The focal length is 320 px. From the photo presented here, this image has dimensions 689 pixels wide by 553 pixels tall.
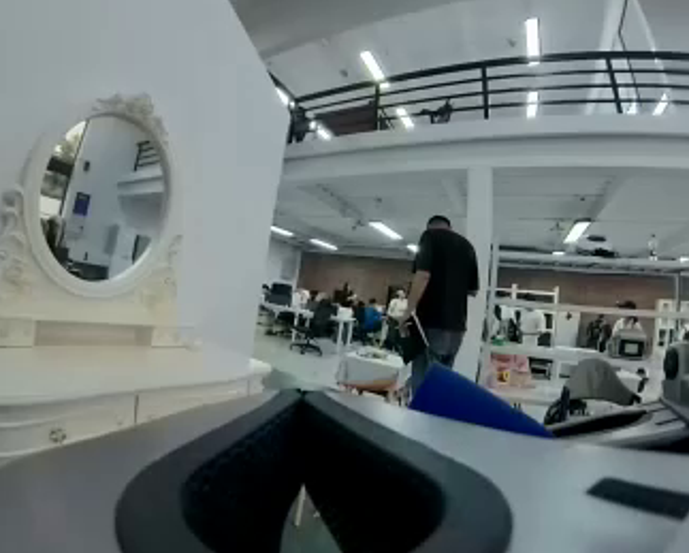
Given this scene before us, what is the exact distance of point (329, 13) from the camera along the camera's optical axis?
3.884m

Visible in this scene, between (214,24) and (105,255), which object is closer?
(105,255)

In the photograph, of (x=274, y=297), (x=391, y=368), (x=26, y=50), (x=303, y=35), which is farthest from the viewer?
(x=274, y=297)

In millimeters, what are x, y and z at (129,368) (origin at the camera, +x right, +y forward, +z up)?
(-568, 750, -262)

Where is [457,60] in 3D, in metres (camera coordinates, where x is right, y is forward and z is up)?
(1.959, 4.552, 3.476)

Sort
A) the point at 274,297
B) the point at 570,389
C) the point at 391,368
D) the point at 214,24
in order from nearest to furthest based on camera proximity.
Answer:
the point at 214,24, the point at 570,389, the point at 391,368, the point at 274,297

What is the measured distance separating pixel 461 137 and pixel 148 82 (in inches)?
113.72

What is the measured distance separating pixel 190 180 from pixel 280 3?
4689 mm

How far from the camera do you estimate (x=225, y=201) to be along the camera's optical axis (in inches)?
53.34

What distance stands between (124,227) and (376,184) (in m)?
3.611

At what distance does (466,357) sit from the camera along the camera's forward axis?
114.42 inches

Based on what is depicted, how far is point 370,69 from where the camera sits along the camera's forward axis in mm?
4827

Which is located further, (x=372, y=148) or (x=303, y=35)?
(x=303, y=35)

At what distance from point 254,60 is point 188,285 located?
1.188 metres

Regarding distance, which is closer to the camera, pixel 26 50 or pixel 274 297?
pixel 26 50

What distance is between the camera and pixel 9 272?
619mm

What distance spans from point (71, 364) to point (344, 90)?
4249 millimetres

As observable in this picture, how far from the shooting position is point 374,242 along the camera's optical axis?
6.069 m

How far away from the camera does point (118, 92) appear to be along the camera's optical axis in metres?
0.812

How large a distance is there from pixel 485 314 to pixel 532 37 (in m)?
4.325

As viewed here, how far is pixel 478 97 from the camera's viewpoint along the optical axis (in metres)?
3.249

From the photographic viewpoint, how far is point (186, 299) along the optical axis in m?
1.220

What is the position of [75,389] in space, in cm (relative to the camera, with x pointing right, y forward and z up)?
(-54.7, 53.0, -25.5)
